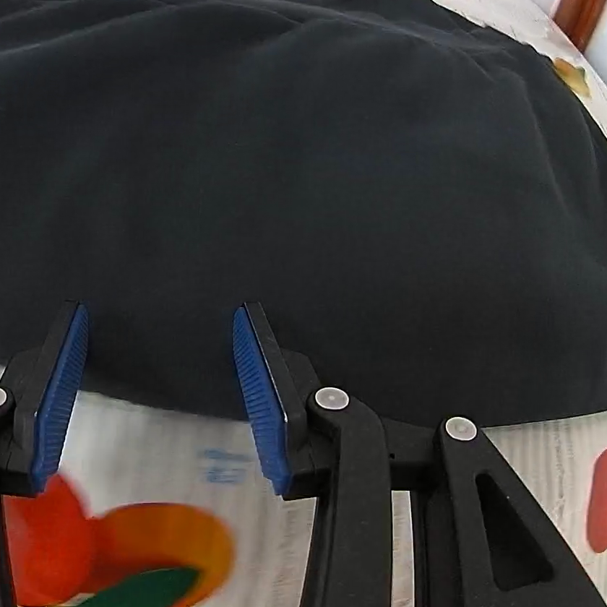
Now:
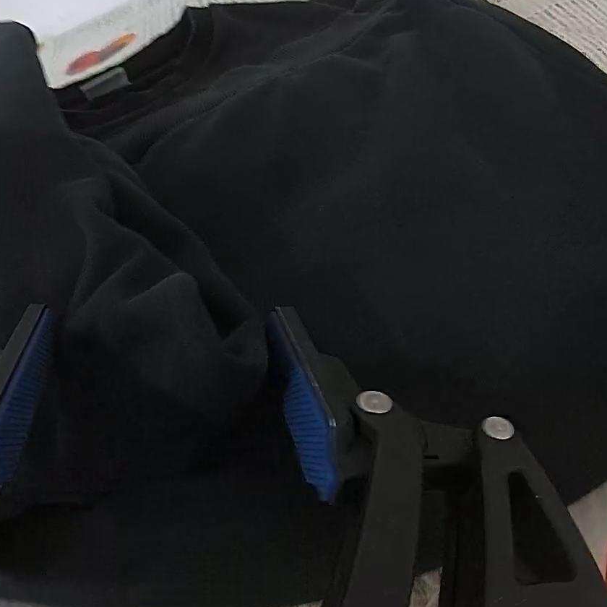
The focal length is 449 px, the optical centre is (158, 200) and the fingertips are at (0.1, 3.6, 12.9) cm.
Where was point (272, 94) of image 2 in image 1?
[416, 47]
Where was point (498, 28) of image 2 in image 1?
[580, 114]
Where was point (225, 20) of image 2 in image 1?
out of view
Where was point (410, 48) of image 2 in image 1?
[516, 85]
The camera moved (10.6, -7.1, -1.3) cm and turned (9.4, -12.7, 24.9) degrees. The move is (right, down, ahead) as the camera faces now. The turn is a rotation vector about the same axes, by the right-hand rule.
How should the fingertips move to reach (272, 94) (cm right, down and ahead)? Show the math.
Same point in image 1: (416, 47)
Lens distortion: too large to triangulate
Estimated depth ≈ 21.0 cm
Right of the camera ≈ 5.5 cm
Down from the camera ≈ -5.2 cm
Offset = (right, down, depth) − fingertips = (5.5, -5.2, 21.0) − (0.1, 3.6, 12.9) = (5.4, -8.8, 8.1) cm
Would the fingertips close on that exact spot? no
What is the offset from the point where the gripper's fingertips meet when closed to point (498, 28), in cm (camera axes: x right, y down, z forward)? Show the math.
Same point in image 1: (580, 114)
Lens distortion: too large to triangulate
Estimated depth ≈ 16.7 cm
Right of the camera ≈ 17.3 cm
Down from the camera ≈ -8.8 cm
Offset = (right, down, depth) − fingertips = (17.3, -8.8, 16.7) − (0.1, 3.6, 12.9) = (17.2, -12.4, 3.8) cm
Would the fingertips close on that exact spot? no
